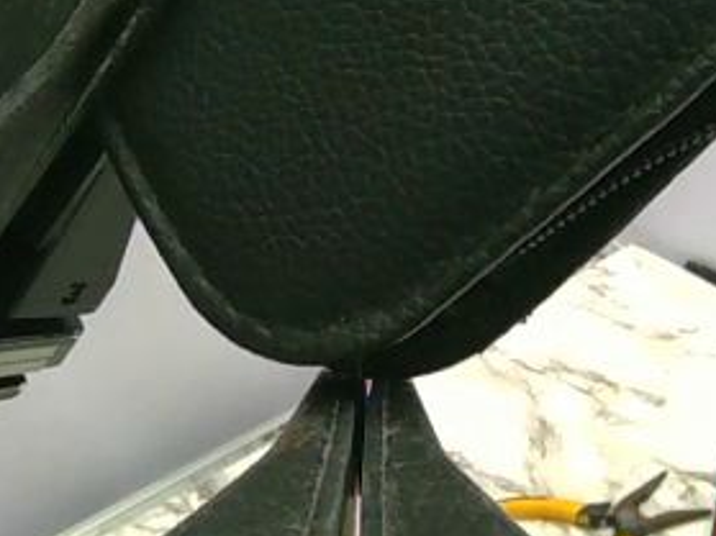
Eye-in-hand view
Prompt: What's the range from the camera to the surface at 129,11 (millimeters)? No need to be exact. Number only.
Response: 132

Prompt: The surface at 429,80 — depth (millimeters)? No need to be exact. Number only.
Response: 117

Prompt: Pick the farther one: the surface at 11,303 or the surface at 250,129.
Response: surface at 11,303

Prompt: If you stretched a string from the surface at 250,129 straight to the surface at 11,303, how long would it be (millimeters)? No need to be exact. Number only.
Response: 62

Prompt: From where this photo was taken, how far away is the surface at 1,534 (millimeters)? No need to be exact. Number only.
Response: 701

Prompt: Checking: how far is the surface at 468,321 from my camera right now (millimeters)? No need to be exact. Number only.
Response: 128

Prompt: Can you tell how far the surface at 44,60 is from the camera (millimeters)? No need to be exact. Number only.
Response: 135

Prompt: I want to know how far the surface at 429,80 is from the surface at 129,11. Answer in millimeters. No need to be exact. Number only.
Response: 43

